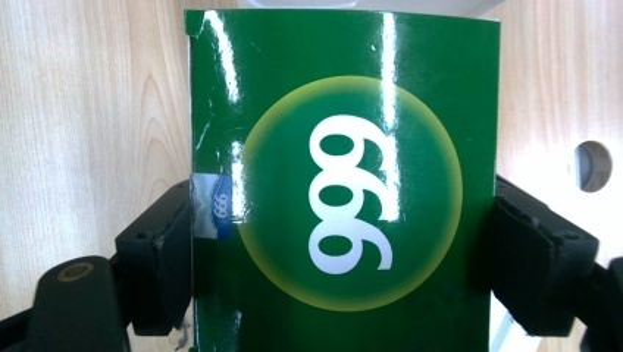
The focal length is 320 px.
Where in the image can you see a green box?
[341,182]

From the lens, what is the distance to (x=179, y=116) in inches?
9.25

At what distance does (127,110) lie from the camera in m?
0.229

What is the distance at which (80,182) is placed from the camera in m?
0.225

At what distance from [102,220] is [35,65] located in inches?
4.55

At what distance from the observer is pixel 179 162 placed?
236mm

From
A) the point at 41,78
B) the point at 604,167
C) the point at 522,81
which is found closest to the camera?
the point at 41,78

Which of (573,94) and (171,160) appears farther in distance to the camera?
(573,94)

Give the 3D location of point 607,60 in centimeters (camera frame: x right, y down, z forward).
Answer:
(28.2, -10.9, 30.2)

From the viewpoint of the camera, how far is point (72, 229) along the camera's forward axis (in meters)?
0.225

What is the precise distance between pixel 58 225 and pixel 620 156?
48.8cm

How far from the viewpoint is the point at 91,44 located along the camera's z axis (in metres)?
0.224

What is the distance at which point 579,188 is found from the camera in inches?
11.88

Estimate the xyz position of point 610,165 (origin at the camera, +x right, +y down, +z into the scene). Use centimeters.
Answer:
(29.0, -1.0, 30.8)

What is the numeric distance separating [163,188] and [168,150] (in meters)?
0.028

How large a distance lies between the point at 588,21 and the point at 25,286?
1.688 feet

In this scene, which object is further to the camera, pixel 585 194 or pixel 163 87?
pixel 585 194

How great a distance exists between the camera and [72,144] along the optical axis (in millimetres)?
223
